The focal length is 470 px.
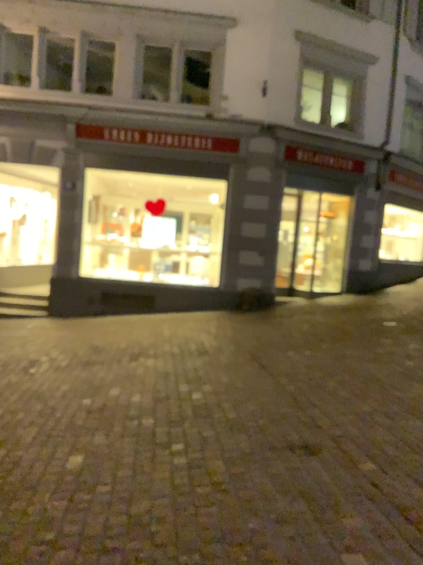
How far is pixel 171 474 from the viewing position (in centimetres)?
267

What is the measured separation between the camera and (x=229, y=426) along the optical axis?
3357 millimetres

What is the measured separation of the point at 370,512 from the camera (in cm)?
222

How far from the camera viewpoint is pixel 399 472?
261cm

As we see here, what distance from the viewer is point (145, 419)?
3572 millimetres

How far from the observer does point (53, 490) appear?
2.54 meters

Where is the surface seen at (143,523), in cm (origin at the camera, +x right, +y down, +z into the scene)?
(-31, 114, 220)

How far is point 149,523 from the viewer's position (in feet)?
7.21

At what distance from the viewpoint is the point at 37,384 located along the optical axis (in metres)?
4.66

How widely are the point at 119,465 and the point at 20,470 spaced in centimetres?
58

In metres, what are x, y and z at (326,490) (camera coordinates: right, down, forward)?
(0.59, 1.10, 2.44)

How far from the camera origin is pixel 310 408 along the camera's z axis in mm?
3664

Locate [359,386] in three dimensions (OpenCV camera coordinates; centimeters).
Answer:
(131, 97, 417)

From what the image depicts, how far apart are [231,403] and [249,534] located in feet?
5.75

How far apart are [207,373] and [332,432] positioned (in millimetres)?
1838
